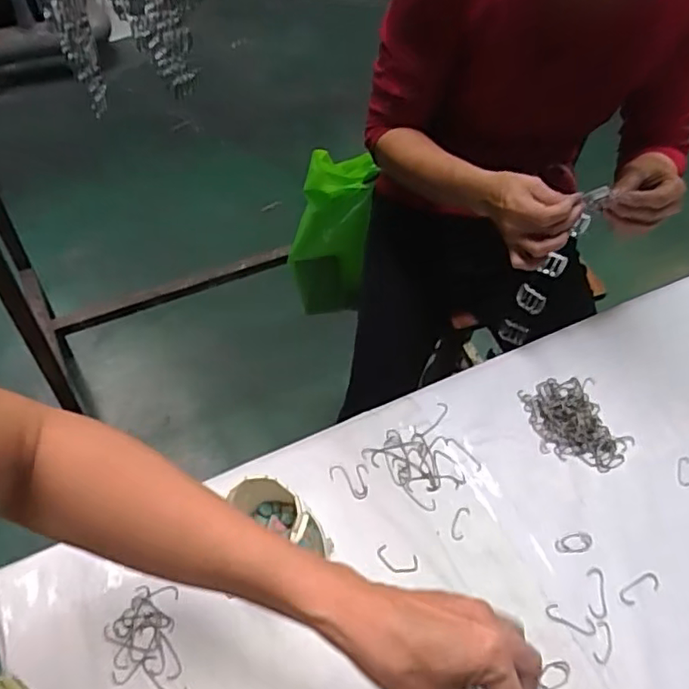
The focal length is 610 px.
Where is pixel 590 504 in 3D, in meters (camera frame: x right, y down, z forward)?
(0.252, 0.163, 0.620)

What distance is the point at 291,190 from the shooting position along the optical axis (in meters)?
2.04

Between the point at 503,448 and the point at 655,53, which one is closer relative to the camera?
the point at 503,448

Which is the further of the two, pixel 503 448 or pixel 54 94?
pixel 54 94

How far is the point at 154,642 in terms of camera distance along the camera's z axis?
513 millimetres

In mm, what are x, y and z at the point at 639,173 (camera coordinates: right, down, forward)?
(307, -178, 634)

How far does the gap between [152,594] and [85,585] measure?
0.06 meters

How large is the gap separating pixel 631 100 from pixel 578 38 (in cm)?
13.2

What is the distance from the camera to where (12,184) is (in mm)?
1684

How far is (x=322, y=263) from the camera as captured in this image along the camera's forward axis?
107.6cm

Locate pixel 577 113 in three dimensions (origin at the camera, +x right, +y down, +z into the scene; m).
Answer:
(0.317, -0.315, 0.830)

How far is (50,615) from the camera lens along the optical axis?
52.4 centimetres

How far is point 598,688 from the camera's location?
51.8cm

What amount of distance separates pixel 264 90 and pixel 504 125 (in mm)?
1650

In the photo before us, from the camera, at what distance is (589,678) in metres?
0.52

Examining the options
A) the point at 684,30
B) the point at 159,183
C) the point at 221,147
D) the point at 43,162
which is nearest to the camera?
the point at 684,30

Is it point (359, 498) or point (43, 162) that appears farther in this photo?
point (43, 162)

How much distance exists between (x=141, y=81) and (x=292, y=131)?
1.752ft

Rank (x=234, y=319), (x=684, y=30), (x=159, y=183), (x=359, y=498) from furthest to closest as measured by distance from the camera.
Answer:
1. (x=159, y=183)
2. (x=234, y=319)
3. (x=684, y=30)
4. (x=359, y=498)

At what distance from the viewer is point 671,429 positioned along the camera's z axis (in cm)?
68.1

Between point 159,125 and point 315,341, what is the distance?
41.06 inches

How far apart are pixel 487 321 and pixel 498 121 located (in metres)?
0.30

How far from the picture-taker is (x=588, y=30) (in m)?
0.72
